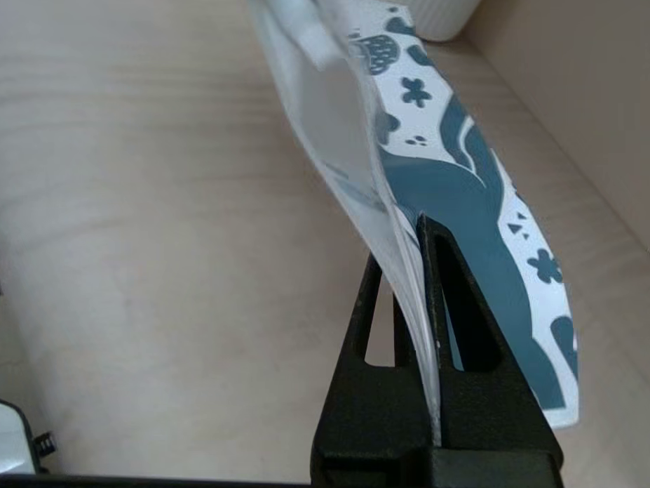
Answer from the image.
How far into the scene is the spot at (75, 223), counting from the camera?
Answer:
The distance from the camera to the spot at (75, 223) is 181 millimeters.
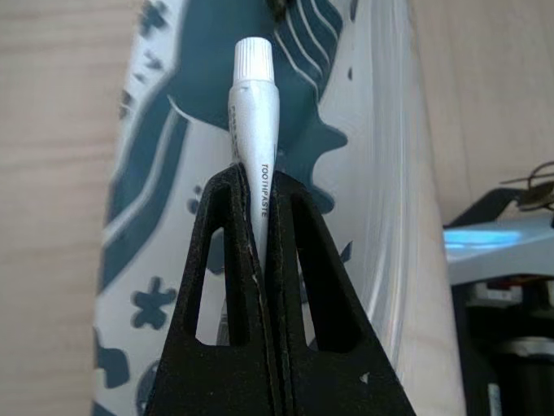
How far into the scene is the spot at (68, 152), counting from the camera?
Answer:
The distance from the camera to the spot at (68, 152) is 218 millimeters.
